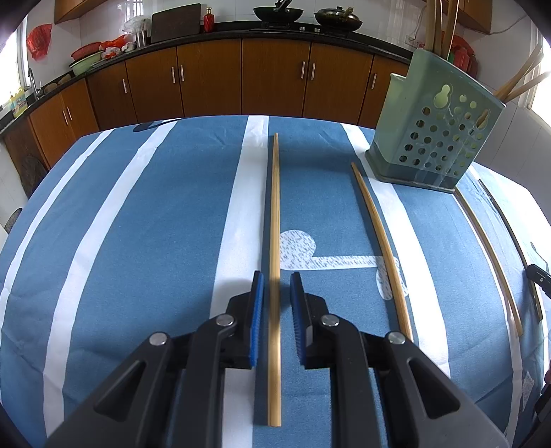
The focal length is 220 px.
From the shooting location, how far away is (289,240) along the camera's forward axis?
153mm

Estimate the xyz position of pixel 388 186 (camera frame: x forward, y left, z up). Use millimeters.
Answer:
(205, -118, 40)

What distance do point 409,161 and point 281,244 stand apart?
0.161 m

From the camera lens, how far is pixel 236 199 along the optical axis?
0.575ft

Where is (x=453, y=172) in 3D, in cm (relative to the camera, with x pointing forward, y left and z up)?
(19.1, -21.4, 6.2)

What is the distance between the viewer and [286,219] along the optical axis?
165 mm

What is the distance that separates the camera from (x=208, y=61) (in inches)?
37.41

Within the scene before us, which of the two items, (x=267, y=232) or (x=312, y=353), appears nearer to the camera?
(x=312, y=353)

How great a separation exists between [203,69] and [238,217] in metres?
1.275

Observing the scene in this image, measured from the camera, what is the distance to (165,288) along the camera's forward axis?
12.2 cm

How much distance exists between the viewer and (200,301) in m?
0.120

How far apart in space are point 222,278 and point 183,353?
6.6cm

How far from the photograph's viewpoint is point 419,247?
6.13 inches

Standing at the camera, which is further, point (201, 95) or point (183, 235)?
point (201, 95)

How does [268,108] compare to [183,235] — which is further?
[268,108]

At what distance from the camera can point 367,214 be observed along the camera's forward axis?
17.6 cm

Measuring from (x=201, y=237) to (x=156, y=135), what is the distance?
19.5 cm

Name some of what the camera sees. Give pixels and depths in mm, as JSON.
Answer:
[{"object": "green perforated utensil holder", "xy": [434, 137], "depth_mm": 160}, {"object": "long bamboo chopstick", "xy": [275, 208], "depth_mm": 166}]
